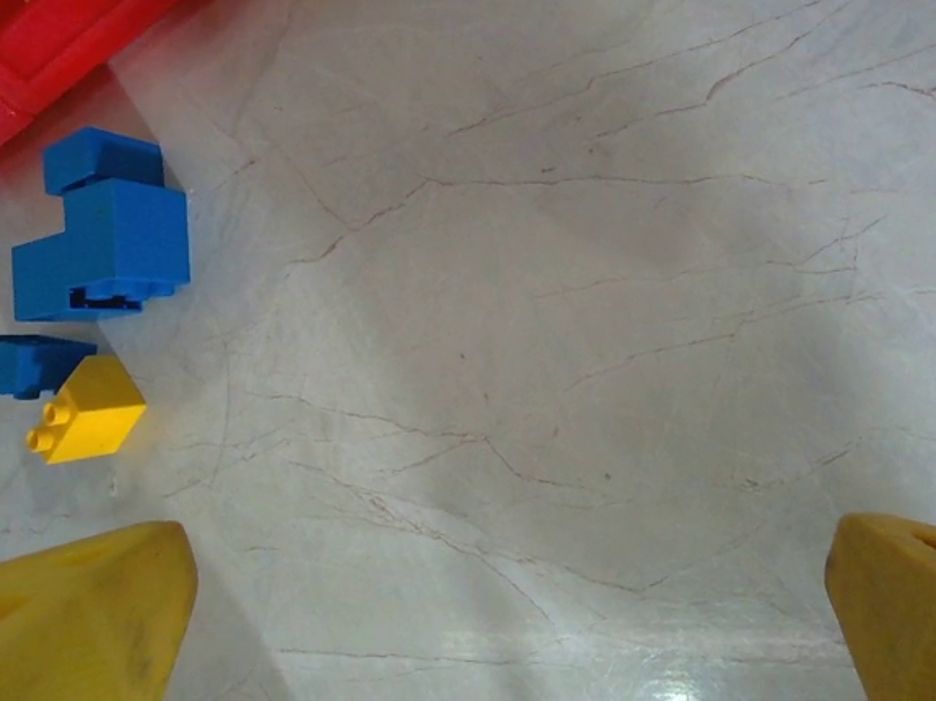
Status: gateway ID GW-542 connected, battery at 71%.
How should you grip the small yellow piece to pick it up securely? Pinch it by its flat, opposite sides.
How far are the gripper fingertips from the blue legos at (108, 230)? In centimeters, please. Approximately 21.7 cm
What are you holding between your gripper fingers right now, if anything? Nothing, the gripper is empty.
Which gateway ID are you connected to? GW-542
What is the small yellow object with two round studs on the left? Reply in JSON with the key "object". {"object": "toy building brick"}
